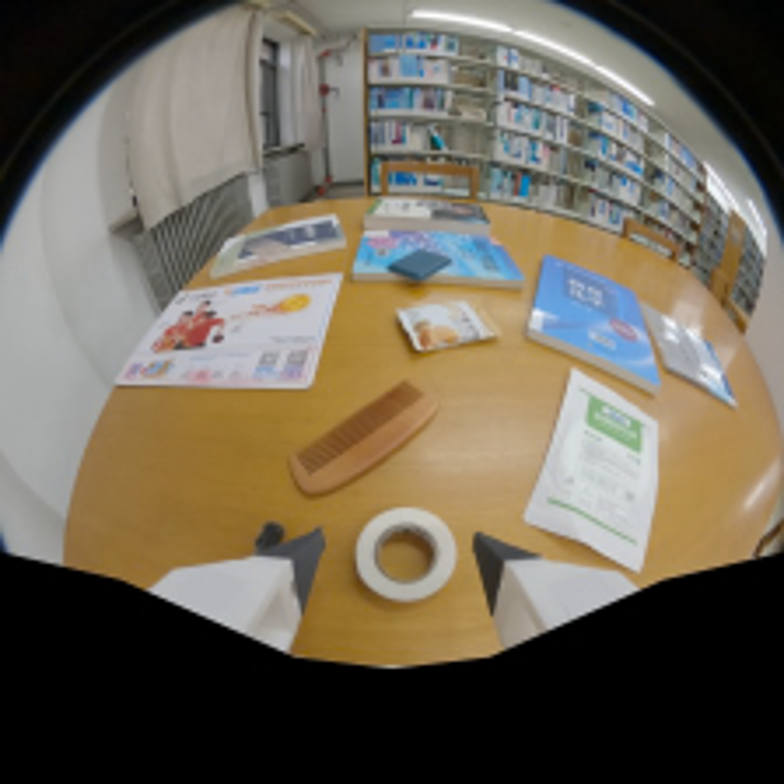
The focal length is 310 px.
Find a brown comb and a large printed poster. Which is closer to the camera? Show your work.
Brown comb: at (362, 439), depth ~ 24.6 cm
Large printed poster: at (232, 330), depth ~ 35.2 cm
Compare the depths: 24.6 < 35.2
Closer: brown comb
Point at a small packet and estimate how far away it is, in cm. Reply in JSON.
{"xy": [446, 323], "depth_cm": 33.5}
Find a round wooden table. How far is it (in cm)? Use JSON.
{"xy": [159, 474], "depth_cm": 22.1}
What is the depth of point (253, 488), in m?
0.22
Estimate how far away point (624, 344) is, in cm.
32.3
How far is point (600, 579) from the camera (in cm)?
6.3
